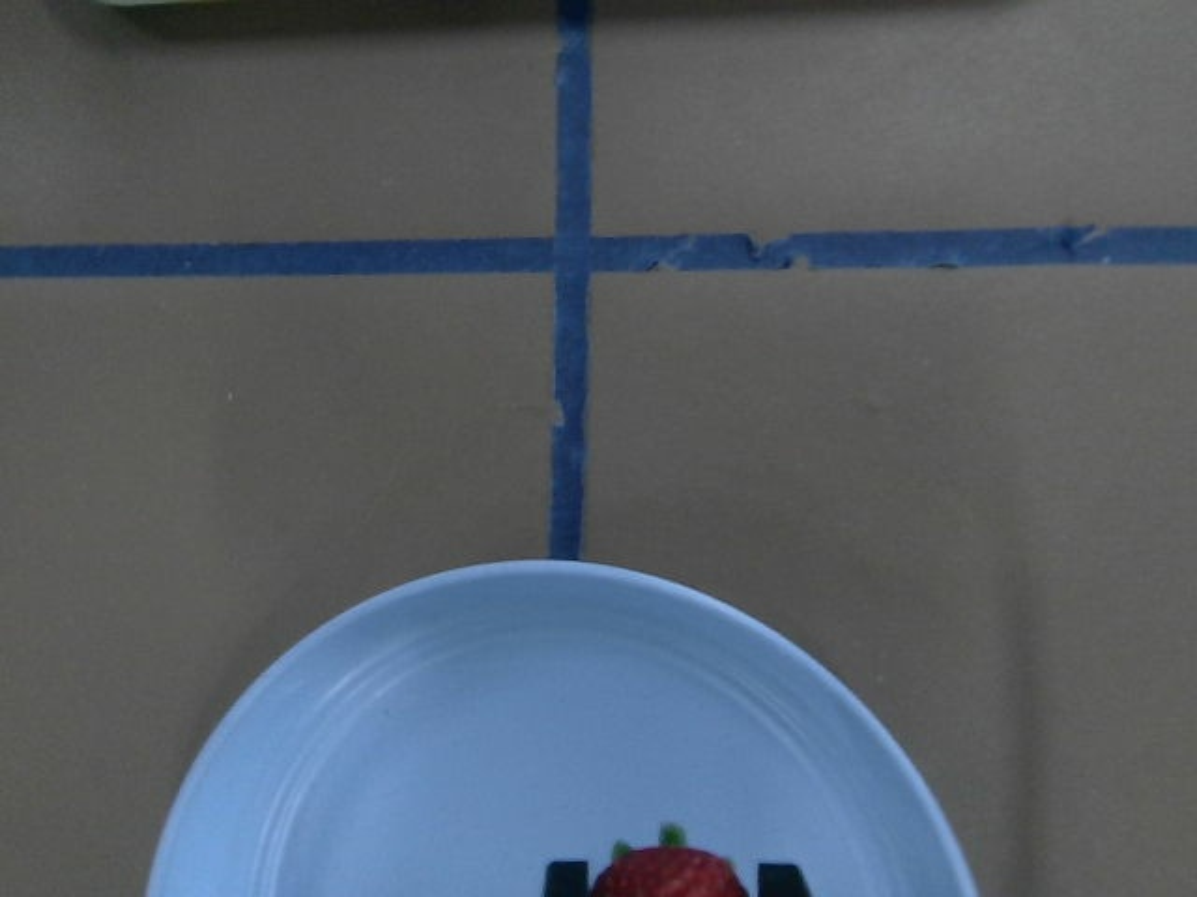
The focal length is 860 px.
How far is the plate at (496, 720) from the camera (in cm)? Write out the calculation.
Real span ≈ 15.8 cm
Opposite edges: (217, 728), (881, 728)
Span in the image = 881 - 217 = 664 px
Depth = focal length × real span / span in the image = 860 × 15.8 / 664 = 20.5 cm
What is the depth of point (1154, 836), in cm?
20.9
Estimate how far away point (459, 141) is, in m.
0.242
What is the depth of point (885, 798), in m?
0.198
